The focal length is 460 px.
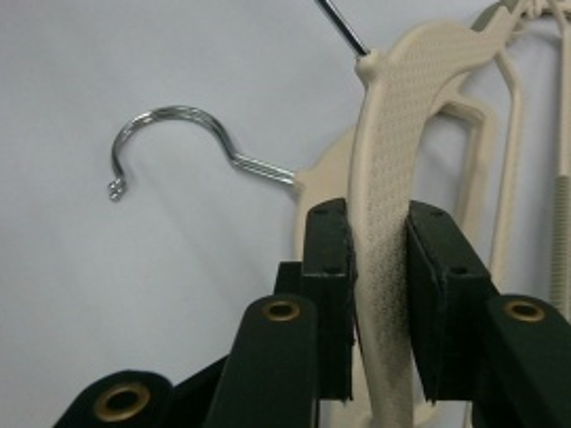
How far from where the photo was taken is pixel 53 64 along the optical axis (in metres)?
0.222

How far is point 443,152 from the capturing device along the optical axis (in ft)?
0.691

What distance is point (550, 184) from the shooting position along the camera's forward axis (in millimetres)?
206

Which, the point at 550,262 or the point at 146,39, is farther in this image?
the point at 146,39

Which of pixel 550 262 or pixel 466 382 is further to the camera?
pixel 550 262

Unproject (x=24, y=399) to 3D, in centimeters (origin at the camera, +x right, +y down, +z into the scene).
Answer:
(-7.8, 5.6, 14.7)

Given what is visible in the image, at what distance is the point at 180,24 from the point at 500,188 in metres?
0.181

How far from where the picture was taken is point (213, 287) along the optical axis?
17.0cm

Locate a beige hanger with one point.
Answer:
(395,148)

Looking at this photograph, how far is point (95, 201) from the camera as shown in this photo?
0.185 meters

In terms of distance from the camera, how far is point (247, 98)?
8.67 inches

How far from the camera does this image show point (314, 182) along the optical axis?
0.191 metres

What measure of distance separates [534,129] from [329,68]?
0.110 m

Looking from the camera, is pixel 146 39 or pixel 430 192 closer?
pixel 430 192

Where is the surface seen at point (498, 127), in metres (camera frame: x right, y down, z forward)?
(0.109, -0.044, 0.223)

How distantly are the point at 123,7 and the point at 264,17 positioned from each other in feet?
0.240

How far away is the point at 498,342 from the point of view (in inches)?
2.38

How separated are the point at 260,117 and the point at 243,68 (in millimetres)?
33
